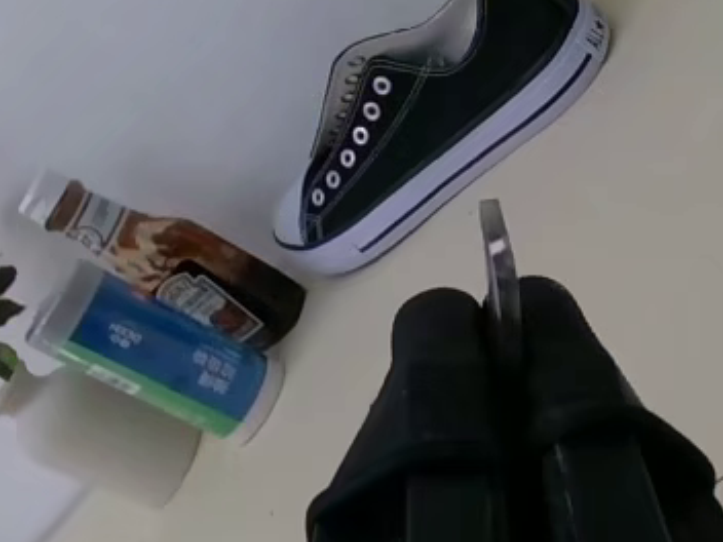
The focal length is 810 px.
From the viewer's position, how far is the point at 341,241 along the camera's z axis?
0.497 m

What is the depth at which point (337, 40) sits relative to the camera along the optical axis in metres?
0.556

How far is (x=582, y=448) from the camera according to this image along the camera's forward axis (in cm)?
6.5

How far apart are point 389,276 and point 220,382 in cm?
12.7

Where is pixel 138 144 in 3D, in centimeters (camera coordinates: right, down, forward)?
(-16.3, -9.3, 60.1)

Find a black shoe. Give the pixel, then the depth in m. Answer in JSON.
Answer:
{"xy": [442, 105], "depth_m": 0.433}

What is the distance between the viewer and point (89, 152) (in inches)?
23.81

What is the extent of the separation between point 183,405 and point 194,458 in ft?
0.357

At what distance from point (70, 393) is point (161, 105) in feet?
0.698

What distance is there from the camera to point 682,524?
63 mm

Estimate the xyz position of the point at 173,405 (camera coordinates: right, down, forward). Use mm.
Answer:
(-116, 83, 508)

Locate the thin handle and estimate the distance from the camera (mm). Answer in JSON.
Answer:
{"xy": [493, 257], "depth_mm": 85}

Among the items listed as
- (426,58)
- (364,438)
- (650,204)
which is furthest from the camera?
(426,58)

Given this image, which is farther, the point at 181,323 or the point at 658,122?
the point at 181,323

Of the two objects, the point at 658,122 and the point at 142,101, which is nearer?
the point at 658,122

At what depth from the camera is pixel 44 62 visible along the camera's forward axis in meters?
0.567

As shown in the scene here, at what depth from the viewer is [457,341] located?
0.264 ft

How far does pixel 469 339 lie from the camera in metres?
0.081

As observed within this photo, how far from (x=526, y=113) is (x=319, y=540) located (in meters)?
0.365
